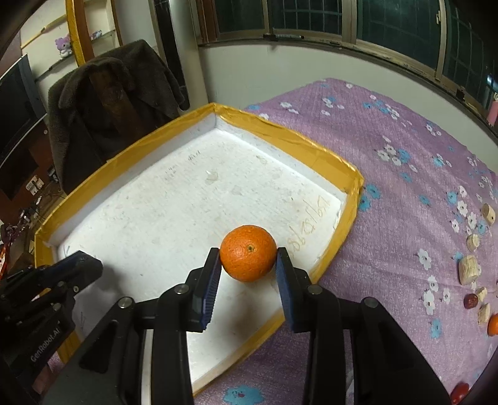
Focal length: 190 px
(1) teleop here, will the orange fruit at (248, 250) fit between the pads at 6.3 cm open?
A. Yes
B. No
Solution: A
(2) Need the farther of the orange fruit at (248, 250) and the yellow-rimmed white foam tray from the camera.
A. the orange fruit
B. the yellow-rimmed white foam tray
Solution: B
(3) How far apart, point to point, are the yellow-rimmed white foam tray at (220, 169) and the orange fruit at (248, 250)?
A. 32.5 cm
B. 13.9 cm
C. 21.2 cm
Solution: B
